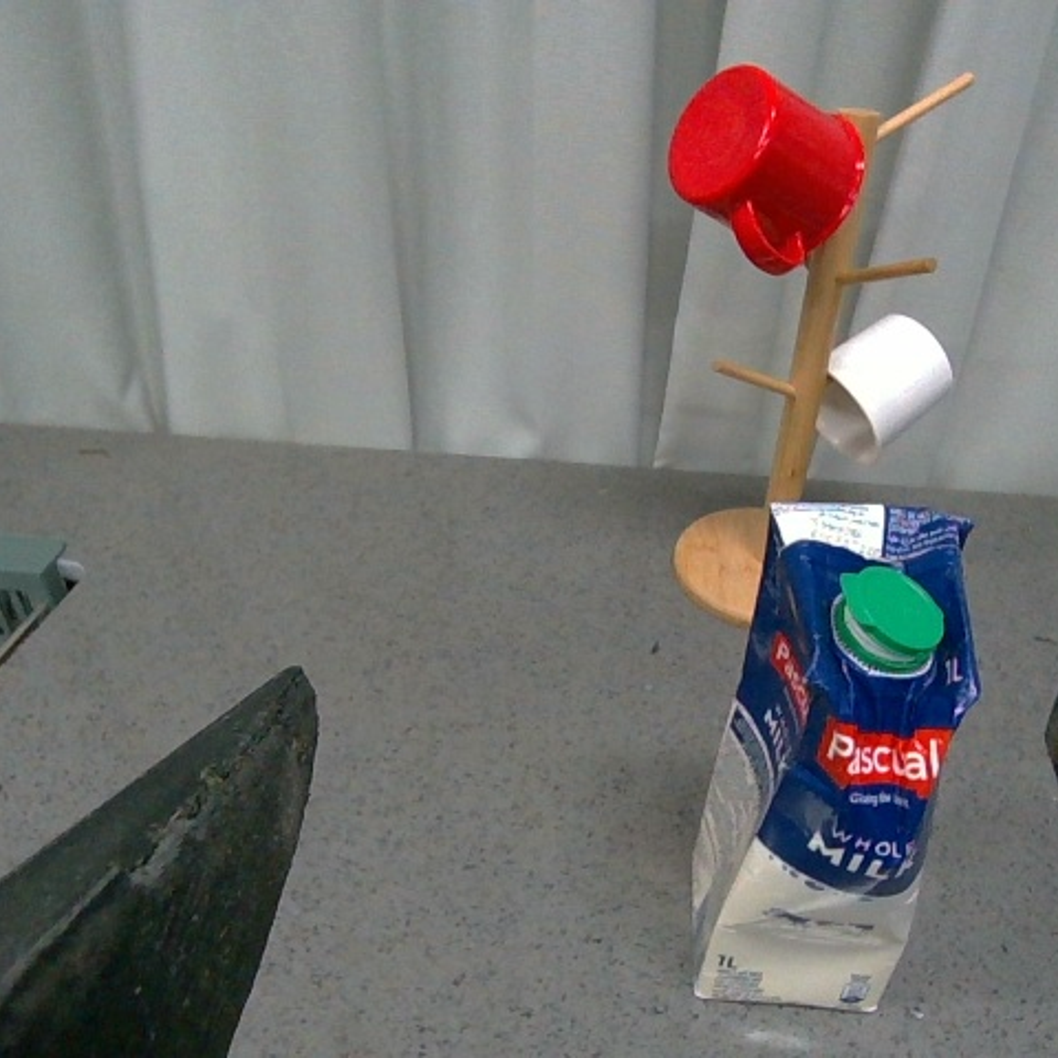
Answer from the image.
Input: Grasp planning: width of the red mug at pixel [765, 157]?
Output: I'd put it at 9.3 cm.
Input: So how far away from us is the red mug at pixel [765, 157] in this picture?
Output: The camera is 39.1 cm from the red mug at pixel [765, 157].
